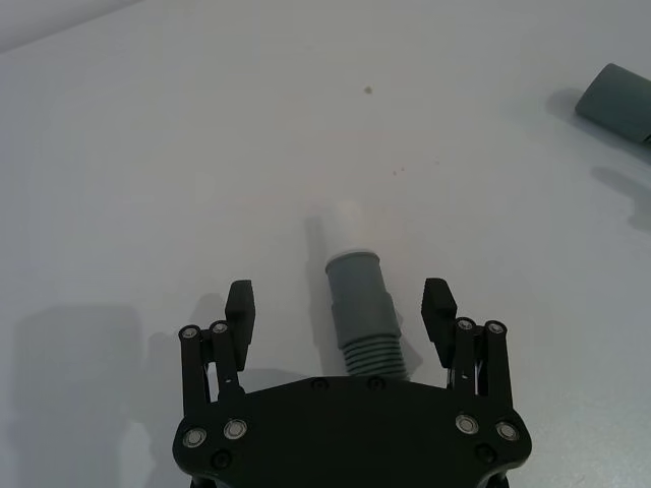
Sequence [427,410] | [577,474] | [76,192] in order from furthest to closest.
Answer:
[76,192] → [577,474] → [427,410]

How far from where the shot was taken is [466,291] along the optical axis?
0.655 feet

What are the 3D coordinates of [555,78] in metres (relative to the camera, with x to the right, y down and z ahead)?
(0.153, -0.111, 0.263)

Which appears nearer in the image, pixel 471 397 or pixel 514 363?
pixel 471 397

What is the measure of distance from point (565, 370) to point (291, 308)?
130 mm

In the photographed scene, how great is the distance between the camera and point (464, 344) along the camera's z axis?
139 mm

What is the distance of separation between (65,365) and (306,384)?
5.89 inches

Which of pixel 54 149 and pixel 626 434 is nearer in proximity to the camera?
pixel 626 434

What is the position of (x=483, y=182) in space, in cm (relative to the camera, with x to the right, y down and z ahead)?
(9.1, -3.6, 22.8)

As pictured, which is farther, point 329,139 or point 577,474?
point 329,139

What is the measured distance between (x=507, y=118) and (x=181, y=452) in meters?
0.251

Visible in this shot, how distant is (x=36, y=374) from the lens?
0.628 ft

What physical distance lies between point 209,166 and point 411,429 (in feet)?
0.653

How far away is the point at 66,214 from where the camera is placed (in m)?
0.234

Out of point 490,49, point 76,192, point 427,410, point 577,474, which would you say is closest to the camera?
point 427,410

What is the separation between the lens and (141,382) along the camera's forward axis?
7.38 inches

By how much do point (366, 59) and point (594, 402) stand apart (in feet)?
0.803

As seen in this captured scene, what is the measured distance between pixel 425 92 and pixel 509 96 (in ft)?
0.175

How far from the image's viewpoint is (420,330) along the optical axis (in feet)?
0.630

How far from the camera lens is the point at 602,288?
0.196 meters

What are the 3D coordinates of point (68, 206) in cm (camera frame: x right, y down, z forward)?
(-15.2, -2.3, 23.6)

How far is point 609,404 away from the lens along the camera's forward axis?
6.79 inches

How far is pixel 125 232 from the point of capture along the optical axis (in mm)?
226
